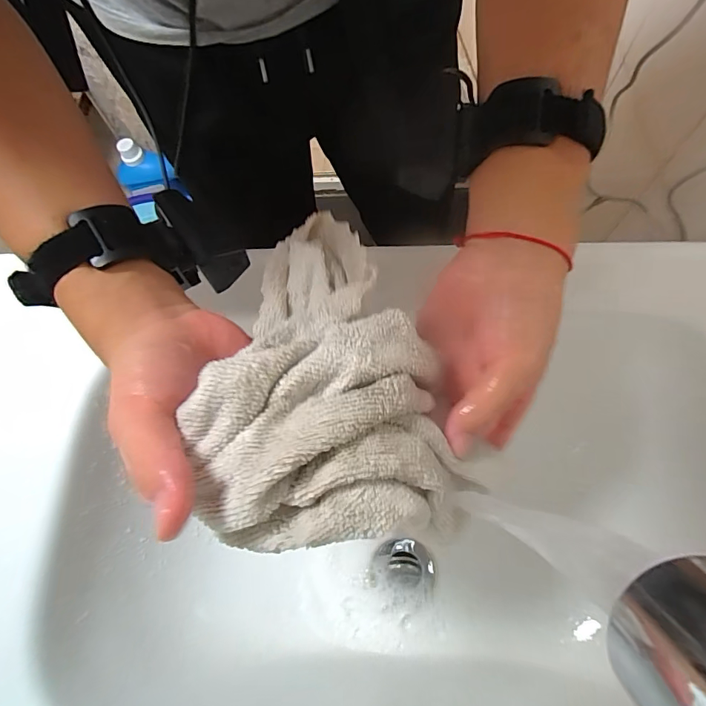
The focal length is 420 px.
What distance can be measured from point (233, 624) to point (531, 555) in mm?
272

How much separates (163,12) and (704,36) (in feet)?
2.060

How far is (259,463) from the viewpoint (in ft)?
0.546

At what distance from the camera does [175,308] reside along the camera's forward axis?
0.748 feet

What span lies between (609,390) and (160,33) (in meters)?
0.523

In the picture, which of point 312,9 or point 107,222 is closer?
point 107,222

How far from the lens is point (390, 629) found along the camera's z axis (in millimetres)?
378

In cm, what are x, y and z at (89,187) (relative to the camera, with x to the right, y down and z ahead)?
(-14.5, -9.1, 23.0)

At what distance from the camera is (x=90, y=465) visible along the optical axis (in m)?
0.327

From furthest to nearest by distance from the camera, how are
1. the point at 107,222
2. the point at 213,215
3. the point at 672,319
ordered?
the point at 213,215 > the point at 672,319 > the point at 107,222

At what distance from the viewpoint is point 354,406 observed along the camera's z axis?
0.573 feet

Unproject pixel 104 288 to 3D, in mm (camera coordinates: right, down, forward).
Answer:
(-127, -33, 214)

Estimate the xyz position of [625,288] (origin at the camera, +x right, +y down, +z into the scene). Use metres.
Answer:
(0.252, -0.059, 0.385)

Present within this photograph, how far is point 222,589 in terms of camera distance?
0.369m

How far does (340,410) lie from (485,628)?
1.056 feet

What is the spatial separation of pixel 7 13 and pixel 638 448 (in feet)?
1.792

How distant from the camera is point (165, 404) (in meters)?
0.178

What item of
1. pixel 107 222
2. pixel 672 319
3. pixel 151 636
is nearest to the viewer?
pixel 107 222

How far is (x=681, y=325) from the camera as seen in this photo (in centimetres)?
35.6

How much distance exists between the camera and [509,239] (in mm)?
230

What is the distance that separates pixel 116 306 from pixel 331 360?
116mm

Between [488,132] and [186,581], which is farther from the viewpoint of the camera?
[186,581]

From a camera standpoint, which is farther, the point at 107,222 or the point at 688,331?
the point at 688,331
